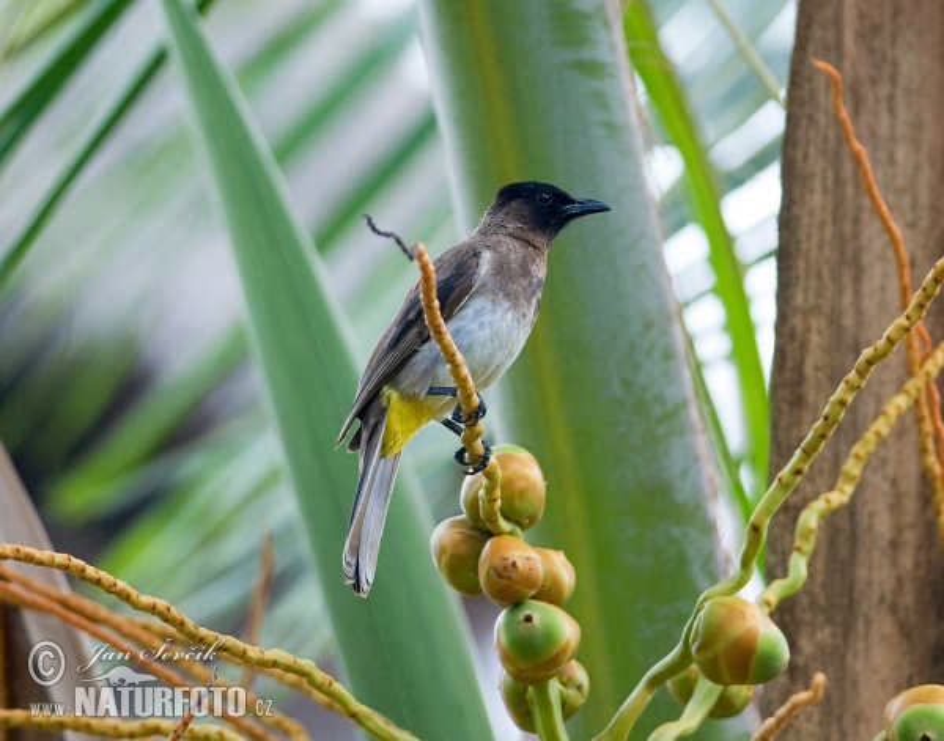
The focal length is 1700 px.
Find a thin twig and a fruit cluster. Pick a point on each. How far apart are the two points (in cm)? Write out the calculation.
Thin twig: at (453, 372), depth ≈ 57.1 cm
Fruit cluster: at (515, 584), depth ≈ 59.7 cm
Gap across the image ≈ 7.8 cm
Depth gap = 59.7 - 57.1 = 2.6 cm
Distance = √(gap across the image² + depth gap²) = √(7.8² + 2.6²) = 8.2 cm
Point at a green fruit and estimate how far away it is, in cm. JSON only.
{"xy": [738, 642], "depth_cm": 56.7}
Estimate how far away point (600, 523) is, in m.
0.736
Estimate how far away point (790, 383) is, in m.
0.793
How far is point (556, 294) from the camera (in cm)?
78.0
